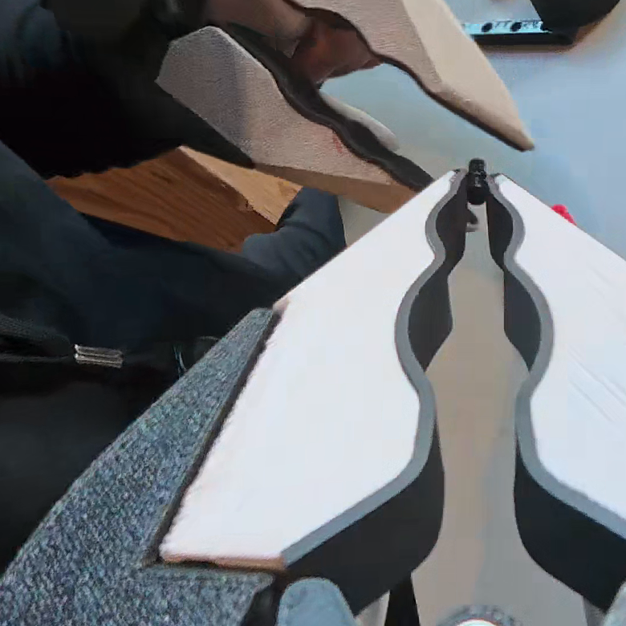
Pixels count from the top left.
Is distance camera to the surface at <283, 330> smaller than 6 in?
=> Yes
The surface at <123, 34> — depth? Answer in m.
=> 0.200 m
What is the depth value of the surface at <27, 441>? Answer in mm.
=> 251 mm
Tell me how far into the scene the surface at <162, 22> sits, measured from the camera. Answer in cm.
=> 19.7 cm
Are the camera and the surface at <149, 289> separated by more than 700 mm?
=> No
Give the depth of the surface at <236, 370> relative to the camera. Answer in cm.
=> 9.1 cm
